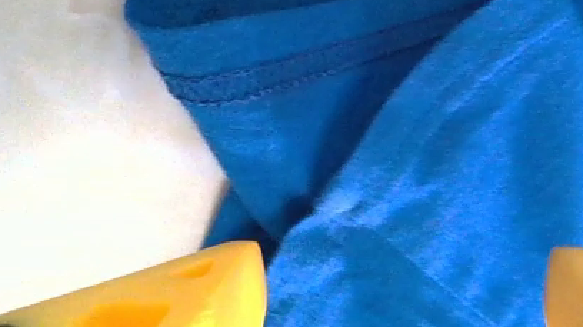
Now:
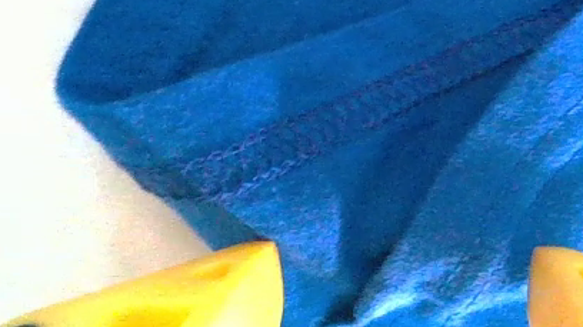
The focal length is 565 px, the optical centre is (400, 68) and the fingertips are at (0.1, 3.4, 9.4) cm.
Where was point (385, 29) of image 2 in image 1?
[346, 9]
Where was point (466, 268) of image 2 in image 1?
[390, 173]
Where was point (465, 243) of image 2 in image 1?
[391, 156]
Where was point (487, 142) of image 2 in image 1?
[413, 88]
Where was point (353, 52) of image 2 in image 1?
[322, 23]
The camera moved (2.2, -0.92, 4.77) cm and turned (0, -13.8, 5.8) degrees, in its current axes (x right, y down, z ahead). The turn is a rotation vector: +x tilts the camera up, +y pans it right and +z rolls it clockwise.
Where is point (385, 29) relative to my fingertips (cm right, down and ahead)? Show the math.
In image 1: (346, 9)
Lens distortion: small
With the camera's turn undone = (346, 9) rotated by (0, 13.8, -5.8) degrees = (477, 8)
Parallax in x = 477 − 385 = 92 px
Pixels from centre = 477 − 400 = 77 px
Depth = (focal length × move right − pixels from centre × move ahead) / parallax = (565 × 2.2 − 77 × 4.77) / 92 = (1243 − 367.29) / 92 = 875.71 / 92 = 9.5 cm
Right of the camera = (x − centre x) × depth / focal length = (385 − 400) × 9.5 / 565 = -0.3 cm
Down from the camera = (y − centre y) × depth / focal length = (29 − 68) × 9.5 / 565 = -0.7 cm
From the fingertips = (right, down, depth) − fingertips = (-0.3, -0.7, 9.5) − (0.1, 3.4, 9.4) = (-0.4, -4.1, 0.1) cm
Between the fingers? no
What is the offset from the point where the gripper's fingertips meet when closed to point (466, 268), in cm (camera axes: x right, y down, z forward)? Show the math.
In image 1: (390, 173)
Lens distortion: small
With the camera's turn undone = (390, 173) rotated by (0, 13.8, -5.8) degrees = (539, 169)
Parallax in y = 169 − 268 = -99 px
Pixels from centre = 169 − 68 = 101 px
Depth = (focal length × move down − pixels from centre × move ahead) / parallax = (565 × (-0.92) − 101 × 4.77) / (-99) = (-519.8 − 481.77) / (-99) = -1001.57 / (-99) = 10.1 cm
Right of the camera = (x − centre x) × depth / focal length = (466 − 400) × 10.1 / 565 = 1.2 cm
Down from the camera = (y − centre y) × depth / focal length = (268 − 68) × 10.1 / 565 = 3.6 cm
From the fingertips = (right, down, depth) − fingertips = (1.2, 3.6, 10.1) − (0.1, 3.4, 9.4) = (1.1, 0.2, 0.7) cm
Between the fingers? maybe
